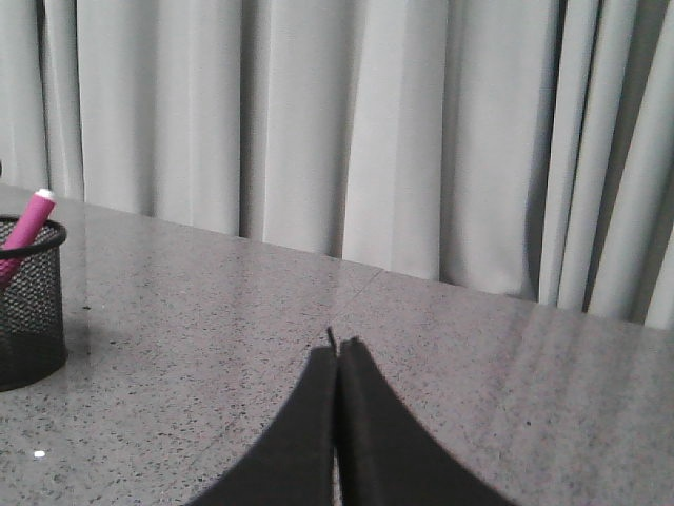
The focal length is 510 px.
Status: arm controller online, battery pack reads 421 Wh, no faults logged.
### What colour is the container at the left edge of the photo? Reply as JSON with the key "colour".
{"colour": "black"}

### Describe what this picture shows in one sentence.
A speckled grey surface stands in front of pale hanging curtains, with a black mesh holder containing a pink stick-like item at the left and a dark gripper tip at the bottom.

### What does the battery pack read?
421 Wh

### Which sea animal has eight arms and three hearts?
An octopus

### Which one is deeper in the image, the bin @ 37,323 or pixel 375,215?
pixel 375,215

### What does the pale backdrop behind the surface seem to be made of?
Fabric

